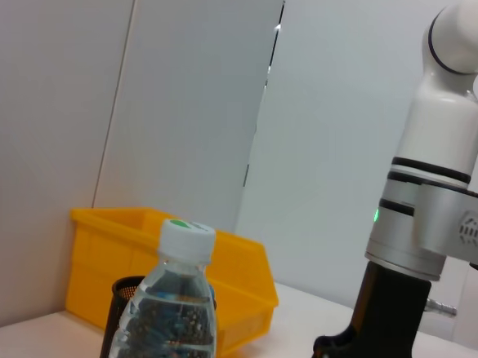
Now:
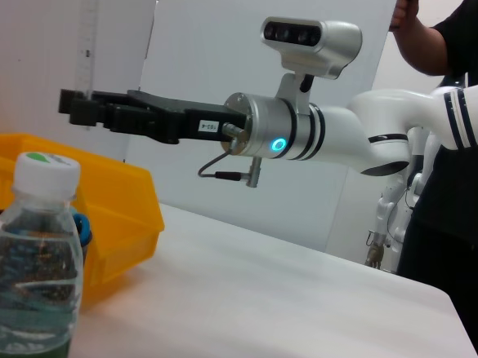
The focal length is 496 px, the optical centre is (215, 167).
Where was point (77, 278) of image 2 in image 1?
[211, 345]
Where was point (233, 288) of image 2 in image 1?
out of view
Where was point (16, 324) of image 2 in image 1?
out of view
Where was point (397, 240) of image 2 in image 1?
out of view
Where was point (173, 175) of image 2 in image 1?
[282, 251]
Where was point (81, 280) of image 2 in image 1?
[214, 347]
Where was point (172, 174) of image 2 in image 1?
[281, 250]
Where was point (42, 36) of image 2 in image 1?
[166, 119]
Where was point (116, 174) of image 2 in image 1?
[231, 246]
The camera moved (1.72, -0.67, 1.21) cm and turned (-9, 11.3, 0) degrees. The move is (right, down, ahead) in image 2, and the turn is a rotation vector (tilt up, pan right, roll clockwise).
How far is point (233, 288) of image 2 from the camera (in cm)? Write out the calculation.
Same point in image 1: out of view, so can't triangulate
Depth by eye: about 60.9 cm
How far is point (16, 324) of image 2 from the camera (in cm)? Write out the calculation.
Same point in image 1: out of view, so can't triangulate
Depth by eye: about 25.1 cm
